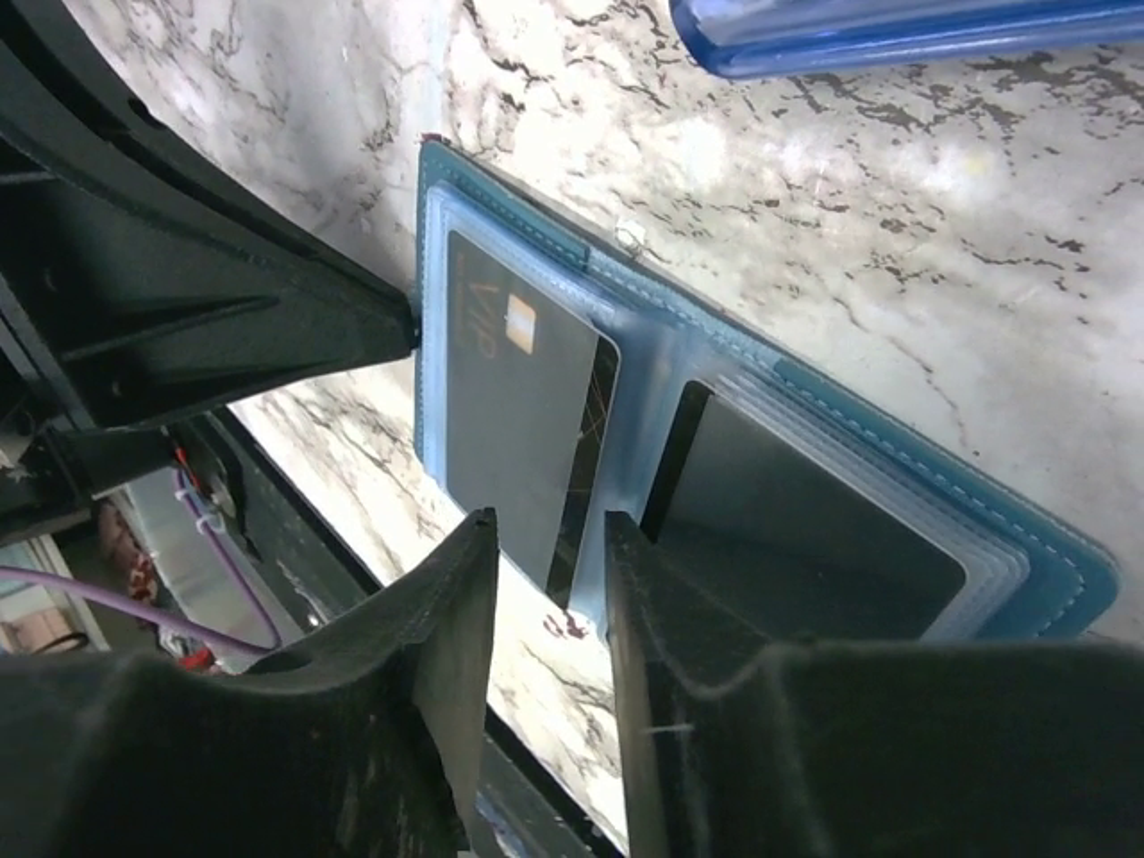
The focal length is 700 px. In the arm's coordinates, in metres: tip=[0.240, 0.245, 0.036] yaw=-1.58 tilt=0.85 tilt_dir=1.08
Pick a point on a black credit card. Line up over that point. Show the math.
Black credit card: pixel (529, 379)
Going straight down, the gripper lands at: (590, 501)
Error right in the image ~ -0.016 m
Error up in the image ~ 0.026 m
Image right, in the arm's axes = (cos(yaw), sin(yaw)) = (cos(-1.58), sin(-1.58)) = (-0.009, -1.000)
Image up, in the arm's axes = (-sin(yaw), cos(yaw)) = (1.000, -0.009)
Move = error right * image right + error up * image up = -0.016 * (-0.009, -1.000) + 0.026 * (1.000, -0.009) = (0.026, 0.016) m
Target = tip + move = (0.240, 0.245) + (0.026, 0.016) = (0.266, 0.261) m
Distance to move = sqrt(0.026**2 + 0.016**2) = 0.031 m
Lined up before the move (within 0.02 m)? 0.031 >= 0.02, so no
